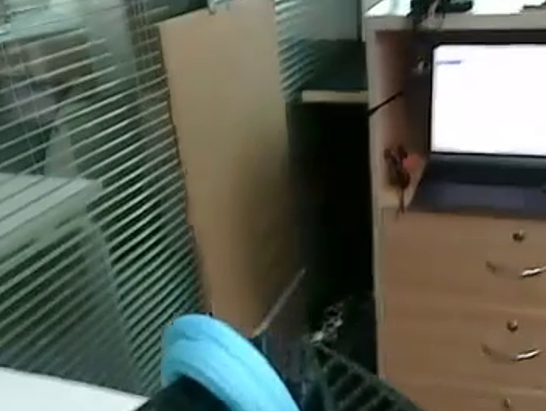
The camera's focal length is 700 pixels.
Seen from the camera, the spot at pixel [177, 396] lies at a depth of 0.12 m.
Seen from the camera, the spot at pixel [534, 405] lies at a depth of 1.49 m.
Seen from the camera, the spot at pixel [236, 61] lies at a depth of 1.49 m.
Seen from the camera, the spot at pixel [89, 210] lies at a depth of 1.15 m.
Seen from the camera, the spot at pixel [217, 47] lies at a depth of 1.43 m.
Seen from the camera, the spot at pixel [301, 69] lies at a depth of 1.81 m.
